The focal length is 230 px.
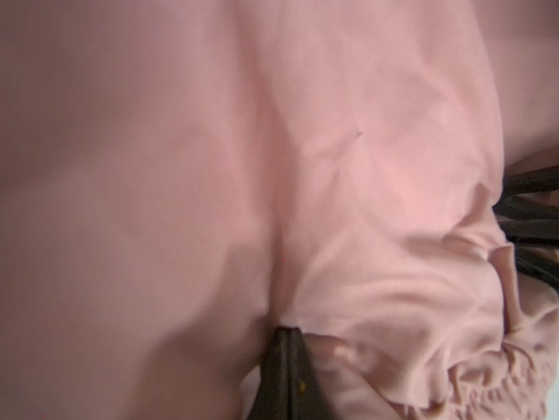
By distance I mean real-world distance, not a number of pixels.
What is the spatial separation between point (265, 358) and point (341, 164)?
67 millimetres

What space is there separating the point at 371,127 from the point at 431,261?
5.4cm

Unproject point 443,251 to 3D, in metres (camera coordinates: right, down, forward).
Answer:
(0.066, 0.016, 0.094)

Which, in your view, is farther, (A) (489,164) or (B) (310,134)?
(A) (489,164)

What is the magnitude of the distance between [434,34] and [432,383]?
12.3 cm

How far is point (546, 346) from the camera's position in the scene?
10.7 centimetres

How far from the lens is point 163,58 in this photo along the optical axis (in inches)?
2.95

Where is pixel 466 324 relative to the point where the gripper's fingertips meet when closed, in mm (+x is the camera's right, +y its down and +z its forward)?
(75, -5, 0)

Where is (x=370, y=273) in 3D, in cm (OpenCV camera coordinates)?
(3.4, 2.2, 8.7)

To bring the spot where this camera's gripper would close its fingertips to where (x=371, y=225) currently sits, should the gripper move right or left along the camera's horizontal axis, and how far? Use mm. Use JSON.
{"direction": "right", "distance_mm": 32}

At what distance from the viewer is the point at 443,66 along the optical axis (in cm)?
8.6

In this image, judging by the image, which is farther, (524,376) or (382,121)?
(524,376)

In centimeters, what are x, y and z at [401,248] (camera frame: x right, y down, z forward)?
(4.6, 1.4, 8.9)

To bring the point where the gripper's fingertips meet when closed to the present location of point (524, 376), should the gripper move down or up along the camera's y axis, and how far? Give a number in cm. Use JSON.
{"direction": "down", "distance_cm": 1.9}

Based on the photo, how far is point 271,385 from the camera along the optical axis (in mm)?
67

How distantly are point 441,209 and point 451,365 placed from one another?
0.060 meters

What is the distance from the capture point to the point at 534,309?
106 mm

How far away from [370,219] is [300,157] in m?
0.033

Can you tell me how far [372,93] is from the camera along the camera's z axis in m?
0.080

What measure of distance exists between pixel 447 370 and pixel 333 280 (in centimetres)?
6.3

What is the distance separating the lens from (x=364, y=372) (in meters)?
0.091

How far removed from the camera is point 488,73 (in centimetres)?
9.0

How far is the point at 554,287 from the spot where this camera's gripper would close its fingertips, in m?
0.129

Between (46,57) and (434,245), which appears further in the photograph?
(434,245)

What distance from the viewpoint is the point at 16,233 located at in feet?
0.237
